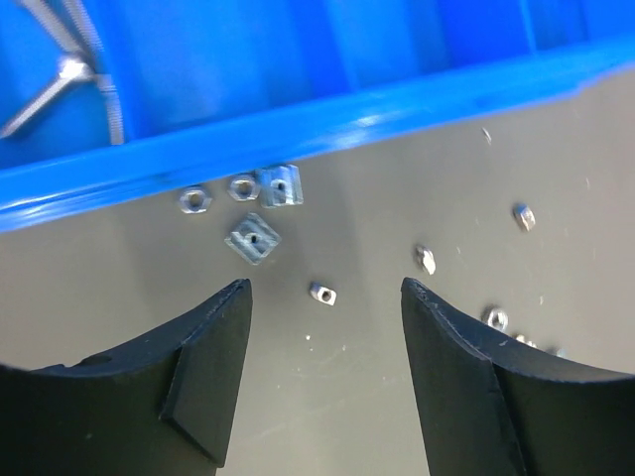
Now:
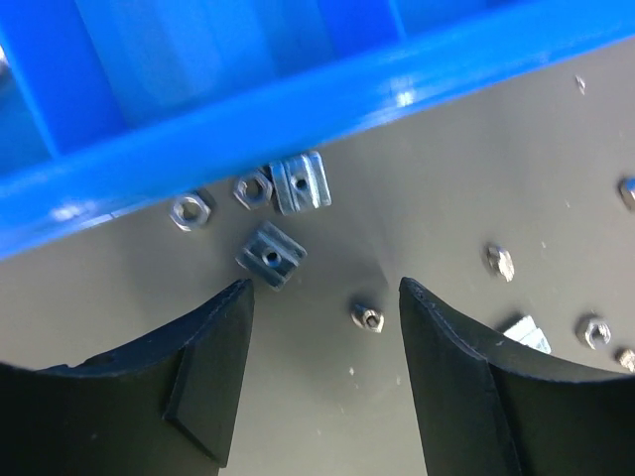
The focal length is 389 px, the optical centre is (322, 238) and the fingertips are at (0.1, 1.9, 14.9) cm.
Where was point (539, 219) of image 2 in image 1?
[455, 230]
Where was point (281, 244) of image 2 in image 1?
[262, 230]
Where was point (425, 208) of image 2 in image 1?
[371, 213]
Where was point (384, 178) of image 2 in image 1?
[342, 189]
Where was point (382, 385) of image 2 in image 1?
[332, 350]
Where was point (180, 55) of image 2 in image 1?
[197, 85]
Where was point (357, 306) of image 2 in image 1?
[315, 283]
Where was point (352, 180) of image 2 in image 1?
[319, 188]
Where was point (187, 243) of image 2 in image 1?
[189, 224]
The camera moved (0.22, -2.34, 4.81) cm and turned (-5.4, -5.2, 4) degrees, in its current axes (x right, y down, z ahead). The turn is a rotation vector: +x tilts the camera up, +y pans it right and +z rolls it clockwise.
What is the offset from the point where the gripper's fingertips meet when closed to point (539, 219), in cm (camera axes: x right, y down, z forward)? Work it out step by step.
Same point in image 1: (455, 230)
Lens distortion: small
With the camera's turn undone = (455, 230) rotated by (5.4, 5.2, -4) degrees = (495, 181)
Shift in x = 495 − 539 = -44 px
Pixels from centre = 495 − 322 = 173 px
Depth = (focal length × move right − pixels from centre × move ahead) ÷ shift = (389 × 0.22 − 173 × 4.81) ÷ (-44) = (85.58 − 832.13) ÷ (-44) = -746.55 ÷ (-44) = 17.0 cm
Right of the camera = (x − centre x) × depth ÷ focal length = (539 − 322) × 17.0 ÷ 389 = 9.5 cm
Down from the camera = (y − centre y) × depth ÷ focal length = (219 − 238) × 17.0 ÷ 389 = -0.8 cm
Offset = (right, down, depth) − fingertips = (9.5, -0.8, 17.0) − (0.1, 1.9, 14.9) = (9.4, -2.7, 2.1) cm
Would the fingertips close on that exact spot? no
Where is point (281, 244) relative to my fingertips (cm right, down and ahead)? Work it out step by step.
Same point in image 1: (262, 230)
Lens distortion: small
With the camera's turn undone = (262, 230) rotated by (5.4, 5.2, -4) degrees = (296, 196)
Shift in y = 196 − 244 = -48 px
Pixels from centre = 196 − 238 = -42 px
Depth = (focal length × move down − pixels from centre × move ahead) ÷ shift = (389 × (-2.34) − (-42) × 4.81) ÷ (-48) = (-910.26 − (-202.02)) ÷ (-48) = -708.24 ÷ (-48) = 14.8 cm
Right of the camera = (x − centre x) × depth ÷ focal length = (281 − 322) × 14.8 ÷ 389 = -1.6 cm
Down from the camera = (y − centre y) × depth ÷ focal length = (244 − 238) × 14.8 ÷ 389 = 0.2 cm
Offset = (right, down, depth) − fingertips = (-1.6, 0.2, 14.8) − (0.1, 1.9, 14.9) = (-1.7, -1.7, -0.1) cm
Would the fingertips close on that exact spot? maybe
